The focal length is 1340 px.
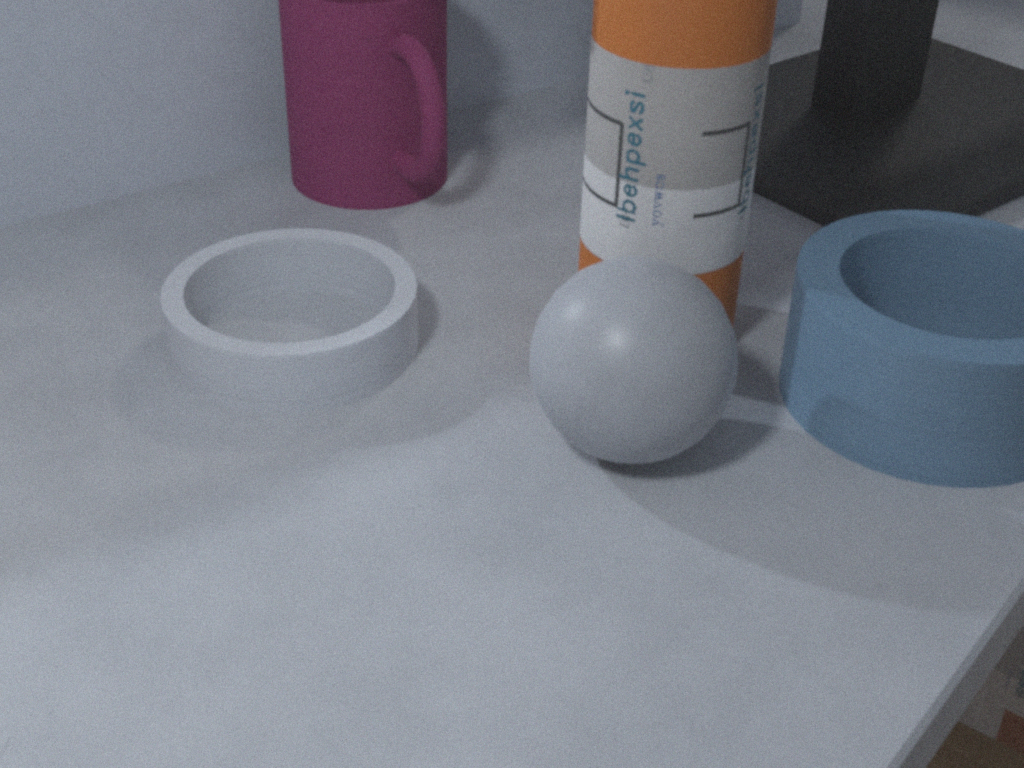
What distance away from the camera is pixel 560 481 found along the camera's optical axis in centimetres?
43.2

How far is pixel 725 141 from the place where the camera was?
439 millimetres

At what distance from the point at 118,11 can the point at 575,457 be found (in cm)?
28.0

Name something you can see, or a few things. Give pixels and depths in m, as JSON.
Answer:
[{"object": "mug", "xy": [366, 100], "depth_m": 0.560}]

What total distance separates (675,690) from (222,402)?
19.3 cm

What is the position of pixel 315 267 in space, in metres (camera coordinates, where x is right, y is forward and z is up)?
(-0.077, 0.522, 0.046)

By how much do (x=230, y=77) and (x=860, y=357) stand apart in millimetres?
321

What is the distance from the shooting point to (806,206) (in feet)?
1.925

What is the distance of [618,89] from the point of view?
43.5cm

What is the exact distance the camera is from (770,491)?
430 millimetres

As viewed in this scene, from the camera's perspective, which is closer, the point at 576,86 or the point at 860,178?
the point at 860,178

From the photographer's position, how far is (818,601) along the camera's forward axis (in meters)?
0.388

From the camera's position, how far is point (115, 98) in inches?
22.49

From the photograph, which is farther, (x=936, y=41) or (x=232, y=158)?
(x=936, y=41)

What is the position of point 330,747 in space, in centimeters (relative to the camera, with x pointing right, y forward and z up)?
(-4.6, 33.9, -9.2)

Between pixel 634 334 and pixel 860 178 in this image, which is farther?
pixel 860 178

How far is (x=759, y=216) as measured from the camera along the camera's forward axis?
0.592 metres

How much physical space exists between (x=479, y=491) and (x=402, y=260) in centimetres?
11.5
